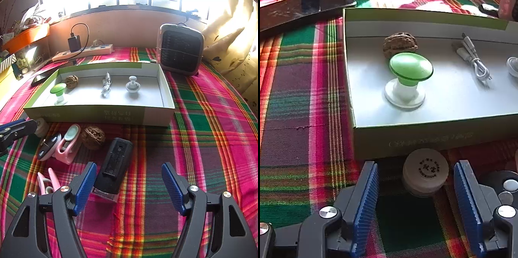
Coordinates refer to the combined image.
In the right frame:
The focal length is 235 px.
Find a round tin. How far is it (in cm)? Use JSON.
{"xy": [426, 172], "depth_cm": 13.2}
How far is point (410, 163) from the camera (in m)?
0.13
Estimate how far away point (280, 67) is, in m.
0.19
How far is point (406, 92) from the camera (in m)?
0.18
